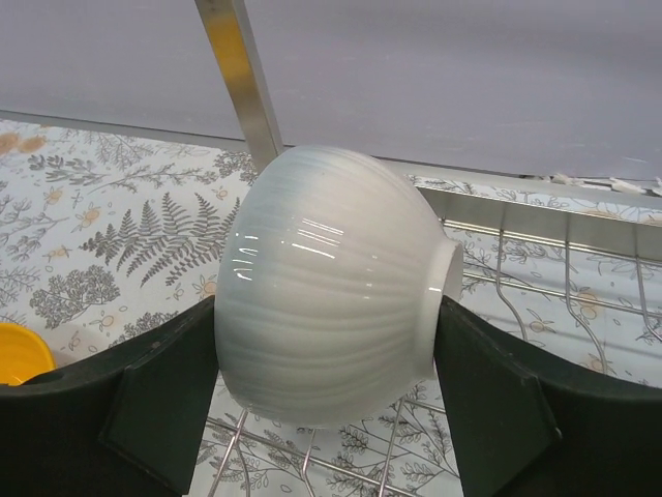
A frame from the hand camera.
- How far is the spot at (x=475, y=404) from me, looking through this camera in cm?
- 10.2 centimeters
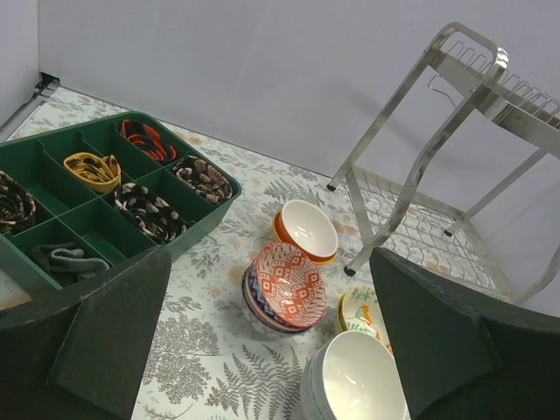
- How far is the spot at (x=482, y=381) from me, looking through this camera in cm?
- 7.2 centimeters
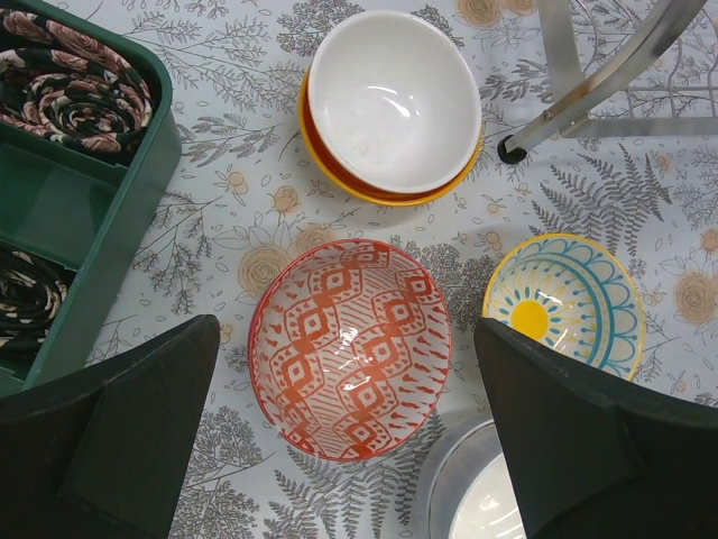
- How far is the spot at (x=711, y=347) from me, looking through this camera in cm?
- 37.5 centimeters
